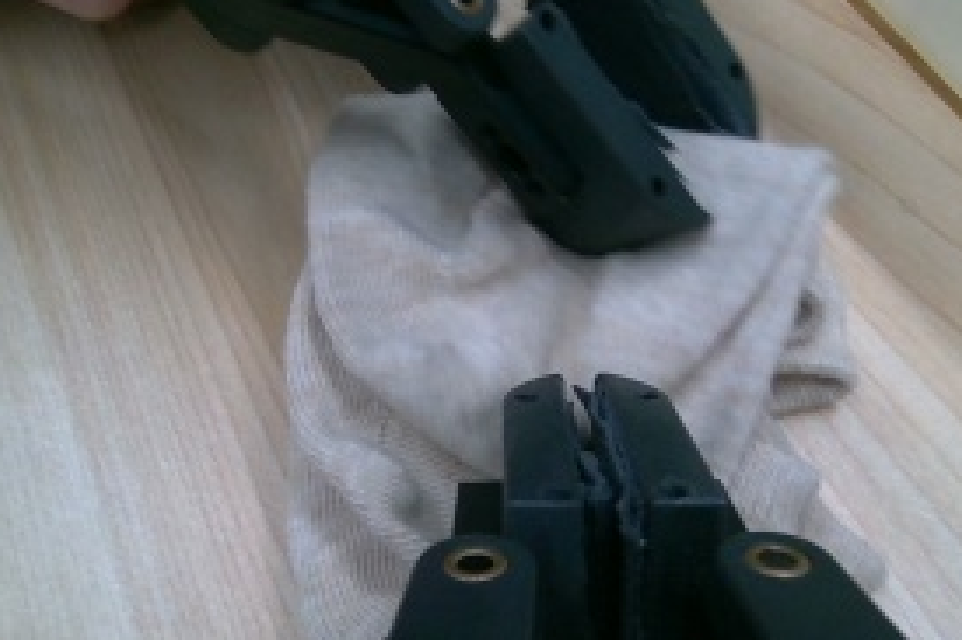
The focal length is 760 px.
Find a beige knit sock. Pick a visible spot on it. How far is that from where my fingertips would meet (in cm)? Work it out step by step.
Where the fingertips would meet: pixel (573, 432), depth ≈ 11.2 cm
Beige knit sock: pixel (449, 309), depth ≈ 10.9 cm
Forward = object depth − fingertip depth = 10.9 − 11.2 = -0.3 cm
Right of the fingertips ≈ -1.8 cm
Down from the fingertips ≈ -1.8 cm
Straight-line distance = √(forward² + right² + down²) = √((-0.3)² + (-1.8)² + (-1.8)²) = 2.6 cm
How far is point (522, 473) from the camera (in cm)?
7.3
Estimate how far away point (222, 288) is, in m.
0.133
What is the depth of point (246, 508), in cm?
11.6
